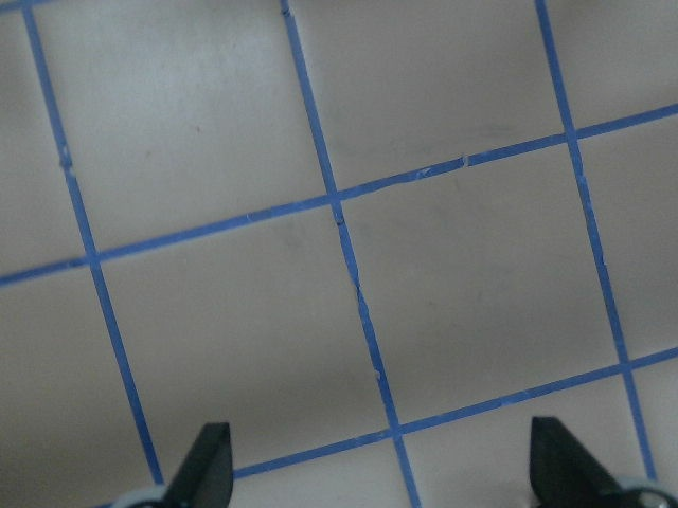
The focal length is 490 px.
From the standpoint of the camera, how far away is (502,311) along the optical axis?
47.9 cm

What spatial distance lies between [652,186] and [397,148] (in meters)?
0.246

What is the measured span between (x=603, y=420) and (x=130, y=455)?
0.468 metres

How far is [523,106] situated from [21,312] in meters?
0.526

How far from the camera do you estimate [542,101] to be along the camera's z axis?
46.9 centimetres

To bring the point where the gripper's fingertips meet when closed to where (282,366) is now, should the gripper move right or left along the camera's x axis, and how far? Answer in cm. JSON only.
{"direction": "left", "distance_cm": 6.9}

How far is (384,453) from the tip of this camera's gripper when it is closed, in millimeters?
357

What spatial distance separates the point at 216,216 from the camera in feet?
1.564

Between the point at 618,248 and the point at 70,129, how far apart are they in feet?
1.768

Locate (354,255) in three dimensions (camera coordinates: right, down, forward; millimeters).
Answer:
(14, 0, 479)

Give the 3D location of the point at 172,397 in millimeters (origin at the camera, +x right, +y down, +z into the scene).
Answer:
(-166, 140, 485)

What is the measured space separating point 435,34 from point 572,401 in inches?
14.96

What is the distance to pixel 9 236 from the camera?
1.562 feet

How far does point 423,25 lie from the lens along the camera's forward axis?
1.533 ft

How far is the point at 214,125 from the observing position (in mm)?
473

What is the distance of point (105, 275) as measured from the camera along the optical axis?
0.479m

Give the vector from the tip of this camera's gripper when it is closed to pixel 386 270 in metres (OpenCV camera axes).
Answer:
(0.032, -0.043, 0.319)

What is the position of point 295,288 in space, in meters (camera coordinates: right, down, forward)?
(-0.044, 0.032, 0.480)

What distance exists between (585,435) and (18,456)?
0.564 m

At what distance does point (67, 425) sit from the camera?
486 mm

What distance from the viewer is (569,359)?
1.576ft

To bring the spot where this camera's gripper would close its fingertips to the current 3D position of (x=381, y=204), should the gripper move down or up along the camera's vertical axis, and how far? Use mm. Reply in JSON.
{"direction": "up", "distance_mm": 107}
